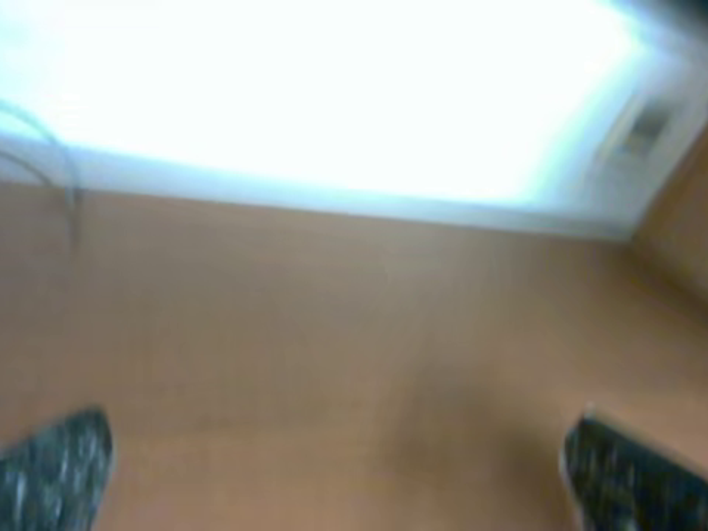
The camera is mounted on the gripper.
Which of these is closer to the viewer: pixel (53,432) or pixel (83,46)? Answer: Should be pixel (53,432).
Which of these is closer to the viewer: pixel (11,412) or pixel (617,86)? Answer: Should be pixel (11,412).
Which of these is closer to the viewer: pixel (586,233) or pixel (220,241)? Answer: Should be pixel (220,241).
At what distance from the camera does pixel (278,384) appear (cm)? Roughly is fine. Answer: Maybe 45 centimeters.
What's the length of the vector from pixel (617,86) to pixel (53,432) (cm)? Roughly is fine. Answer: About 94 centimeters.
